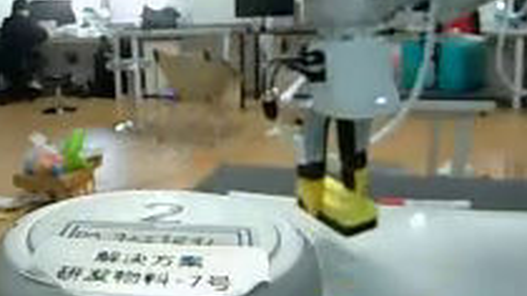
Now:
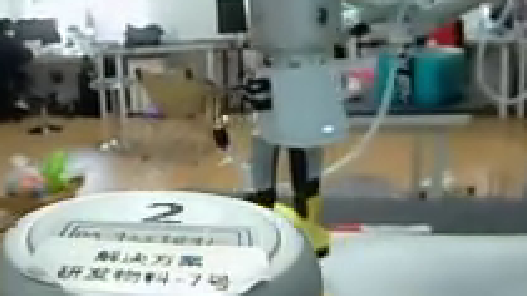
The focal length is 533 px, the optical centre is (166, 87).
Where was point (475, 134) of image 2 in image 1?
[492, 123]
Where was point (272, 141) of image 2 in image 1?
[323, 112]
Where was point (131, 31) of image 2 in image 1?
[148, 13]
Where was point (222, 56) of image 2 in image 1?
[238, 39]
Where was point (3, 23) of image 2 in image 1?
[18, 3]
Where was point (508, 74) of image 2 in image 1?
[522, 66]
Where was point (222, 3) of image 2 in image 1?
out of view
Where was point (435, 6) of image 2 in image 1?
out of view
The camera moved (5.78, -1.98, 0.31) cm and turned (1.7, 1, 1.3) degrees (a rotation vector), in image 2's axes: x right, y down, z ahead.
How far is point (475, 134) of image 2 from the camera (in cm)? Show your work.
In image 1: (492, 123)
Lens distortion: too large to triangulate
Depth by eye: about 364.8 cm
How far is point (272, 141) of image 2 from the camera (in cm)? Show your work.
In image 1: (323, 112)
Lens distortion: too large to triangulate
Depth by eye: about 51.8 cm
